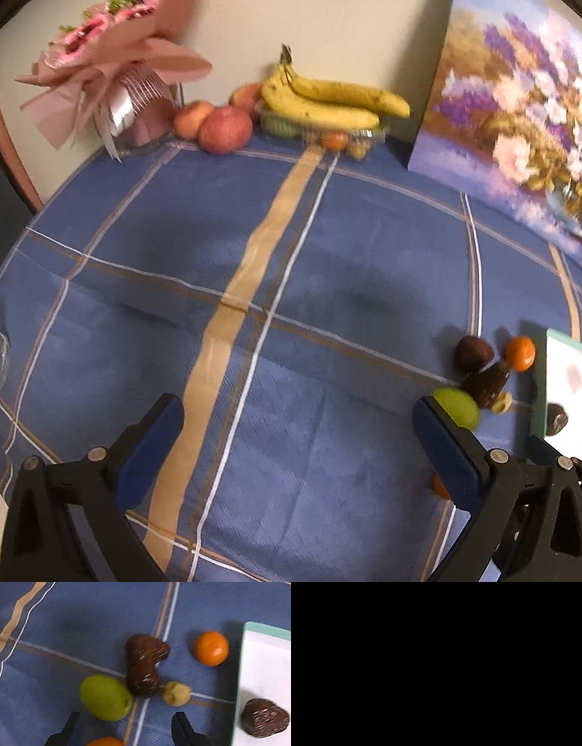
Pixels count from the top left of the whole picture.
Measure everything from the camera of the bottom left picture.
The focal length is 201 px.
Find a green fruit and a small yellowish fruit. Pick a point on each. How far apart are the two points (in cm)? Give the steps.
Green fruit: pixel (106, 699), depth ≈ 17.0 cm
Small yellowish fruit: pixel (176, 693), depth ≈ 17.4 cm
Offset in the image plane ≈ 6.2 cm
Depth offset = 17.4 - 17.0 = 0.4 cm
Straight-line distance = sqrt(offset in the image plane^2 + depth offset^2) = sqrt(6.2^2 + 0.4^2) = 6.2 cm
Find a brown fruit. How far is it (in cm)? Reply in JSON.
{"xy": [265, 717], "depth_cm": 13.6}
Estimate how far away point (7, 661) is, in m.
0.247
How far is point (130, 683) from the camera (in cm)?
17.7
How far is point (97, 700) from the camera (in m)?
0.171
